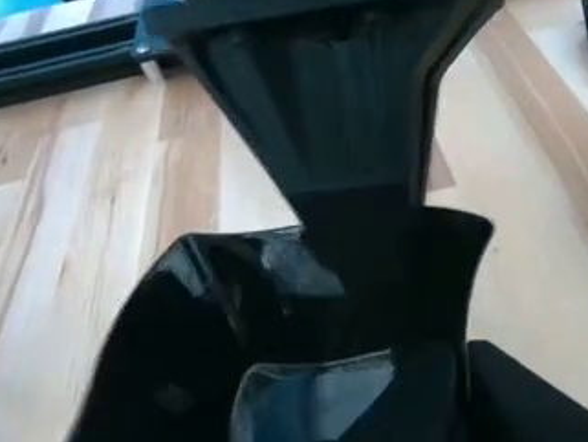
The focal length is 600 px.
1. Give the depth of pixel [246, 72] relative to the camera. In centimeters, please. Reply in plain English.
Looking through the camera, pixel [246, 72] is about 11.7 centimeters away.
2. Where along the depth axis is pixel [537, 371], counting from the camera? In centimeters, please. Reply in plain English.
Measured from the camera, pixel [537, 371] is 22.2 centimeters away.
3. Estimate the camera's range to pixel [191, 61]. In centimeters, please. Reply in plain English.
Pixel [191, 61] appears at a camera distance of 11.9 centimeters.
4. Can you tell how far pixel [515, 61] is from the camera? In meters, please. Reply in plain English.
Pixel [515, 61] is at a depth of 0.387 meters.
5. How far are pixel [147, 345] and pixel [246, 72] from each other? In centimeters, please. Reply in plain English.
Straight-line distance, pixel [147, 345] to pixel [246, 72]: 7.0 centimeters.
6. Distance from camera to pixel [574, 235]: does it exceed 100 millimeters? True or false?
True.
